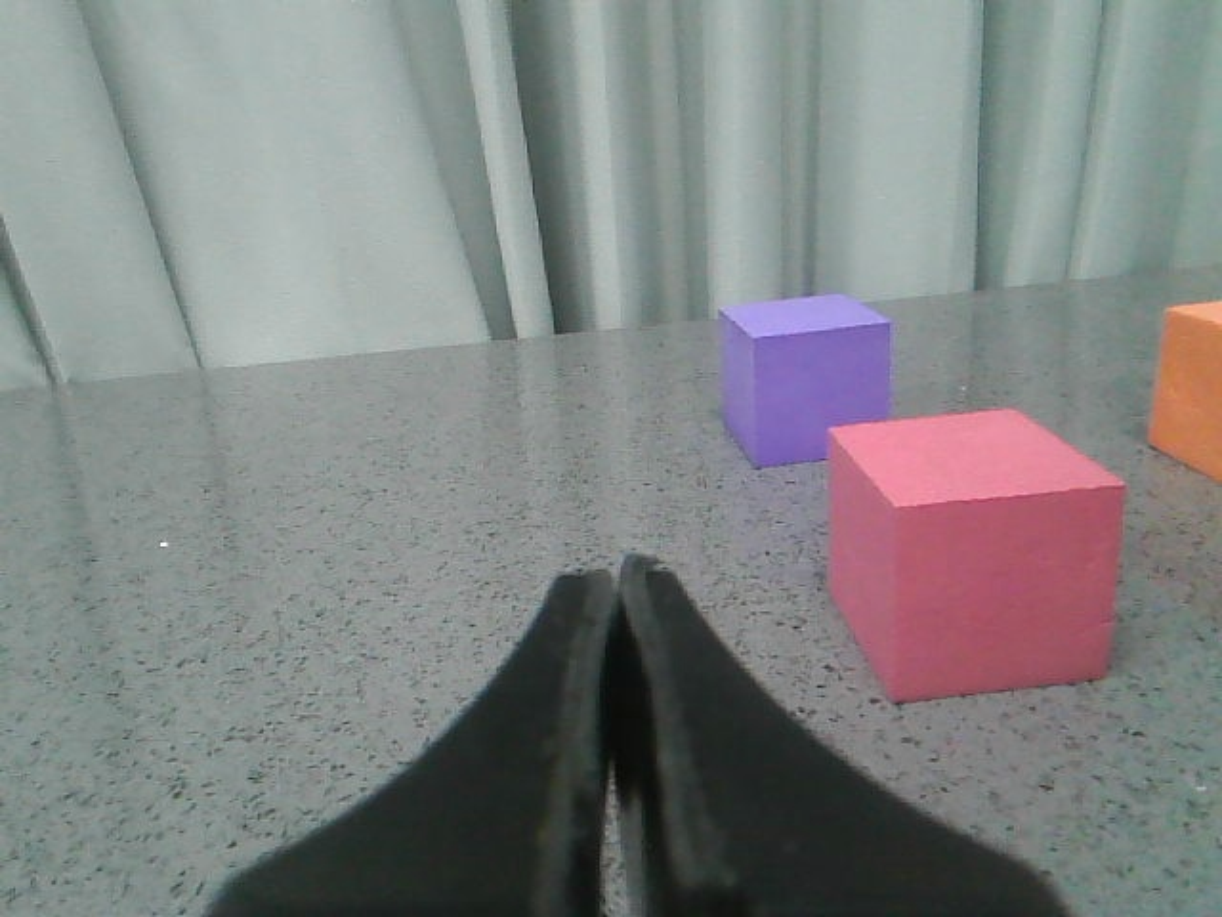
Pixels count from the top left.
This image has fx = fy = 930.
the purple cube @ [804, 362] - width (centimetres):
7.8
width of the pinkish-red cube @ [974, 524] in scene (centimetres):
8.2
Distance (the orange cube @ [1186, 419], the pinkish-red cube @ [974, 524]) (centimetres):
19.5
